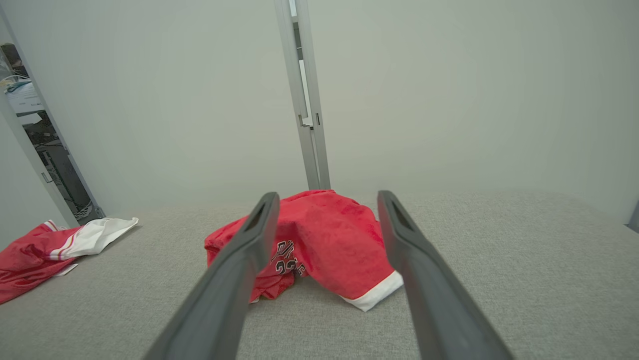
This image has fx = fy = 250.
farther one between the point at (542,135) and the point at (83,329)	The point at (542,135)
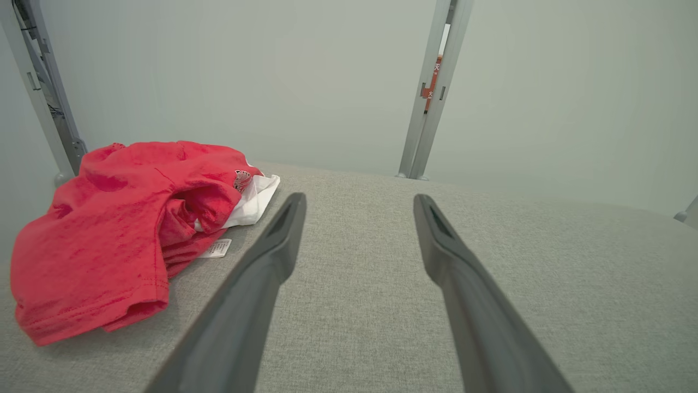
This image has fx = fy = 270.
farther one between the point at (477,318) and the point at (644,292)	The point at (644,292)
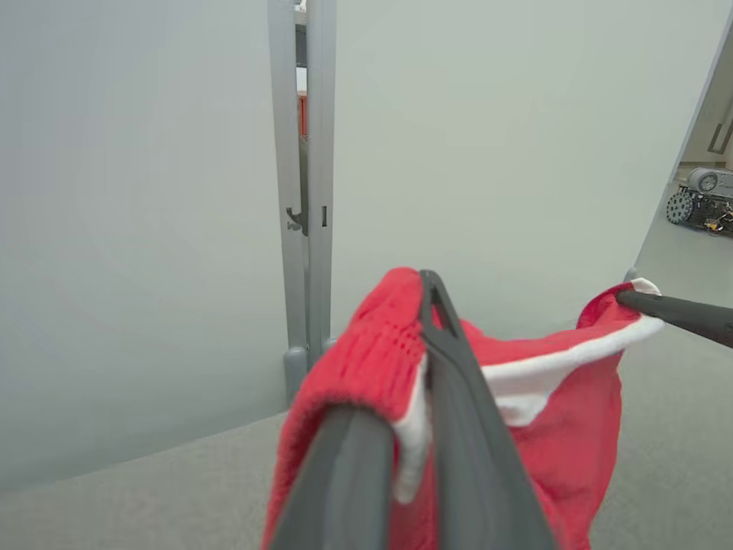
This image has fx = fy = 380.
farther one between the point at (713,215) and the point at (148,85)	The point at (713,215)
